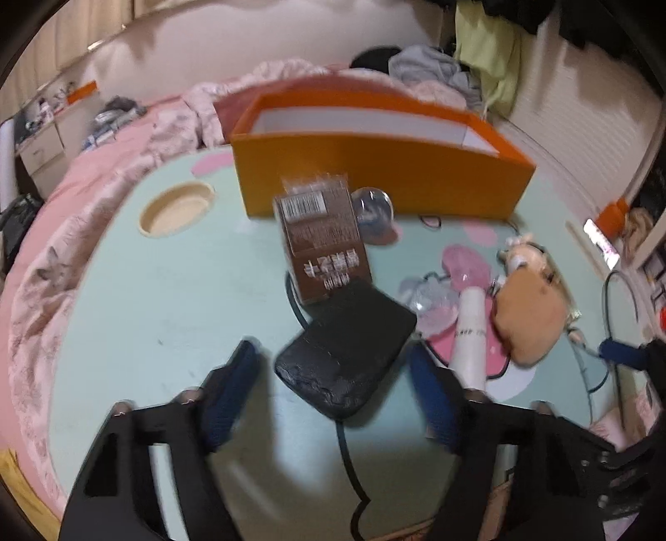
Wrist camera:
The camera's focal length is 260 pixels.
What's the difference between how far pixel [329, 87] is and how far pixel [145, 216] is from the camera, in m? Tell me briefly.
0.073 metres behind.

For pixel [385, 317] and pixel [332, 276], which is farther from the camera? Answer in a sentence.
My answer is pixel [332, 276].

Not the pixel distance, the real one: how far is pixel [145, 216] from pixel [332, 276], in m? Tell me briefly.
Roughly 0.197 metres.

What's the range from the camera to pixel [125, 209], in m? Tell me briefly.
Somewhere near 0.199 metres.

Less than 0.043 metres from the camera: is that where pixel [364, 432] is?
no

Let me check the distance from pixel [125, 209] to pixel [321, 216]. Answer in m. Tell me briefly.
About 0.228 metres apart.

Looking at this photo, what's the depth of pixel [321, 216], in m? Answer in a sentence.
Its depth is about 0.126 metres.

